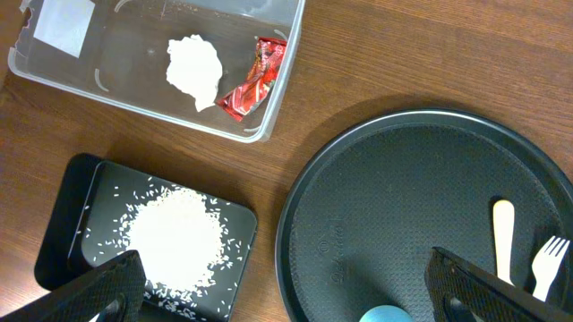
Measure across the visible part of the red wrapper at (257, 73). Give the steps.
Actual span ≈ 11.6 cm
Opposite edges: (231, 113), (281, 39)
Apparent span = √((281 - 231)² + (113 - 39)²) = 89 px
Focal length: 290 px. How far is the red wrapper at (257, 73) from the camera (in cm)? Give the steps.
Distance = focal length · actual span / apparent span = 290 · 11.6 / 89 = 37.8 cm
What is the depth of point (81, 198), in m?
0.413
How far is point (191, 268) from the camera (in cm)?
39.6
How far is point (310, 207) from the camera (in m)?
0.383
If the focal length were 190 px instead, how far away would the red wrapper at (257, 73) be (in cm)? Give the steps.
Distance = focal length · actual span / apparent span = 190 · 11.6 / 89 = 24.8 cm
